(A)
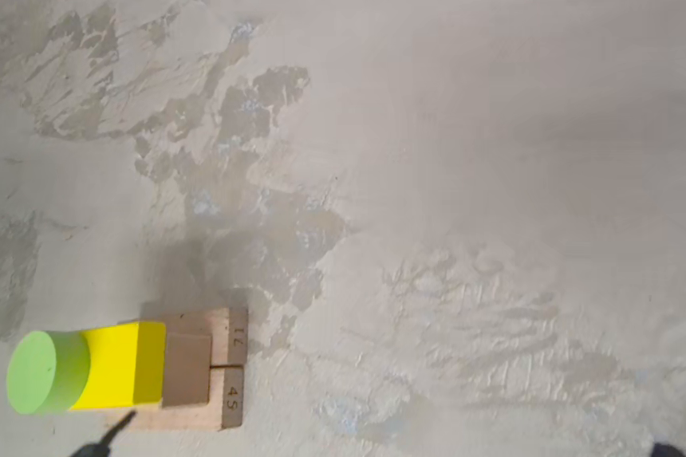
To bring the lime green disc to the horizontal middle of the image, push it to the right.
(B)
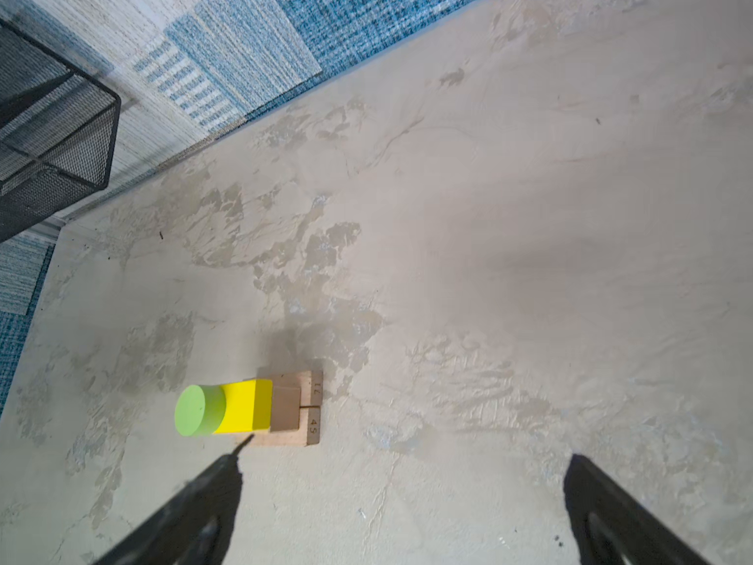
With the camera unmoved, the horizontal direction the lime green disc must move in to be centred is right.
